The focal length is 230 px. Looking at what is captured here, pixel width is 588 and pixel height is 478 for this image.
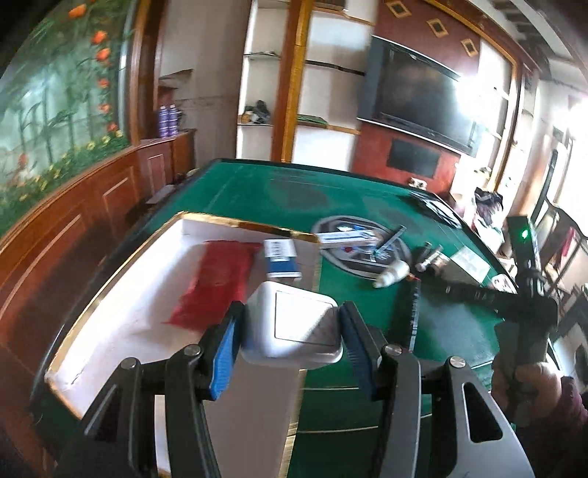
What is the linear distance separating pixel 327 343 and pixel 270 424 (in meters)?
0.122

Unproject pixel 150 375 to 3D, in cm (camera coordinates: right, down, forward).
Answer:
(-5.2, 4.7, 6.0)

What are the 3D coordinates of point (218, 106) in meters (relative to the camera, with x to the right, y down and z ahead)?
(-0.570, -1.075, 1.420)

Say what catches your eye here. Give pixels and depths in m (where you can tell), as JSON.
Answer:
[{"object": "gold-rimmed white box", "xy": [129, 320]}, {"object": "blue-and-white carton", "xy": [281, 257], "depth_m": 0.279}, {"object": "red packet", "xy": [217, 283], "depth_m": 0.247}, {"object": "white rounded case", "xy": [294, 324], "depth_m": 0.092}]

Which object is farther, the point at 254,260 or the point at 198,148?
the point at 198,148

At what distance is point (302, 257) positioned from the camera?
0.990ft

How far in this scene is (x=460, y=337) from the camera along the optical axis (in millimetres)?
238

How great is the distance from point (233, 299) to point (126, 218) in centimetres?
122.8

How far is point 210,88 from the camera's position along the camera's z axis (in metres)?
1.321

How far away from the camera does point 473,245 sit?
47.2cm

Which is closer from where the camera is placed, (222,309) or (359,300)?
(222,309)

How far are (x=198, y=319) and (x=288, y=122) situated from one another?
155.1cm

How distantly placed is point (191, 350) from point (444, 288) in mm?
390

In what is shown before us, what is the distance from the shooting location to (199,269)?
10.30 inches

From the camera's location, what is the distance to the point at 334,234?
375mm

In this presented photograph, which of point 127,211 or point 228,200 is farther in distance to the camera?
point 127,211

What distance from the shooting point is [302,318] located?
0.312 feet

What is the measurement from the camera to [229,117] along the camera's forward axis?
58.10 inches
